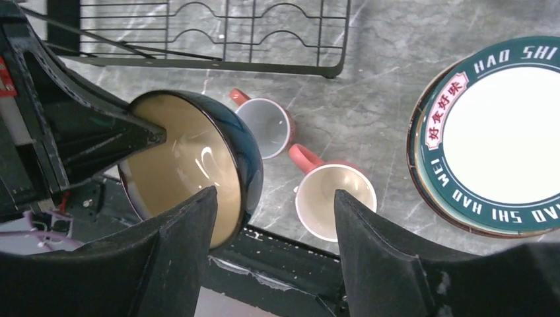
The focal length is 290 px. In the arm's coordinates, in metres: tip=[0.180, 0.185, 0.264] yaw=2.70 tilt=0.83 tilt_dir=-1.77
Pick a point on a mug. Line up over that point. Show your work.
Mug: at (331, 175)
Going straight down, the gripper lands at: (319, 163)
Error right in the image ≈ 0.012 m
Error up in the image ≈ -0.015 m
Image right, in the arm's axes = (cos(yaw), sin(yaw)) = (cos(2.70), sin(2.70)) = (-0.904, 0.427)
Image up, in the arm's axes = (-sin(yaw), cos(yaw)) = (-0.427, -0.904)
Move = error right · image right + error up · image up = 0.012 · (-0.904, 0.427) + (-0.015) · (-0.427, -0.904) = (-0.004, 0.019) m
Target = tip + move = (0.180, 0.185) + (-0.004, 0.019) = (0.176, 0.204) m
Distance to move = √((-0.004)² + 0.019²) = 0.019 m
Already lined up (within 0.02 m)? 0.019 < 0.02, so yes
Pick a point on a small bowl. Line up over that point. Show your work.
Small bowl: at (207, 156)
Going straight down, the gripper lands at: (319, 163)
Error right in the image ≈ -0.076 m
Error up in the image ≈ 0.013 m
Image right, in the arm's axes = (cos(yaw), sin(yaw)) = (cos(2.70), sin(2.70)) = (-0.904, 0.427)
Image up, in the arm's axes = (-sin(yaw), cos(yaw)) = (-0.427, -0.904)
Move = error right · image right + error up · image up = -0.076 · (-0.904, 0.427) + 0.013 · (-0.427, -0.904) = (0.063, -0.044) m
Target = tip + move = (0.180, 0.185) + (0.063, -0.044) = (0.243, 0.141) m
Distance to move = √(0.063² + (-0.044)²) = 0.077 m
Already lined up (within 0.02 m)? 0.077 ≥ 0.02, so no
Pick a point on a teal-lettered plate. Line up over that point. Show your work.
Teal-lettered plate: at (487, 142)
Going straight down, the gripper lands at: (319, 163)
Error right in the image ≈ 0.179 m
Error up in the image ≈ 0.023 m
Image right, in the arm's axes = (cos(yaw), sin(yaw)) = (cos(2.70), sin(2.70)) = (-0.904, 0.427)
Image up, in the arm's axes = (-sin(yaw), cos(yaw)) = (-0.427, -0.904)
Move = error right · image right + error up · image up = 0.179 · (-0.904, 0.427) + 0.023 · (-0.427, -0.904) = (-0.172, 0.056) m
Target = tip + move = (0.180, 0.185) + (-0.172, 0.056) = (0.008, 0.241) m
Distance to move = √((-0.172)² + 0.056²) = 0.181 m
Already lined up (within 0.02 m)? 0.181 ≥ 0.02, so no
